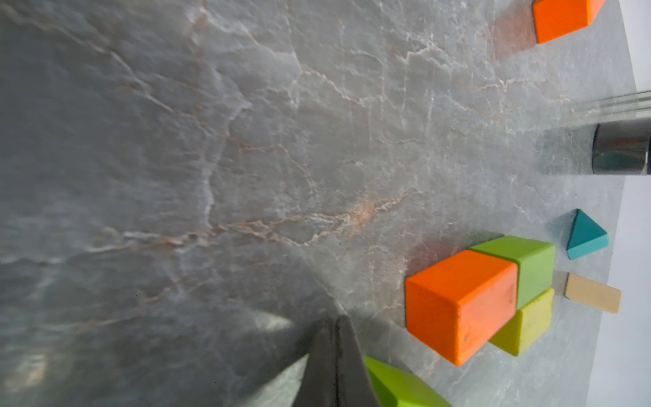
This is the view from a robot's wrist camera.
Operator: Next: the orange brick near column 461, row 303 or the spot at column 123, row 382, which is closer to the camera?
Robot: The spot at column 123, row 382.
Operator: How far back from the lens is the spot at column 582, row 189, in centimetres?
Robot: Roughly 29.7 centimetres.
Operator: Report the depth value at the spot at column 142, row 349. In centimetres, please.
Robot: Roughly 6.5 centimetres.
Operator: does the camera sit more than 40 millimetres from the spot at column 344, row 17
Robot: Yep.
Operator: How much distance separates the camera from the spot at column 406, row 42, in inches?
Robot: Roughly 4.3 inches.
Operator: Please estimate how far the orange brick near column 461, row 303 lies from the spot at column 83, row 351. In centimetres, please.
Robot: Roughly 12.7 centimetres.
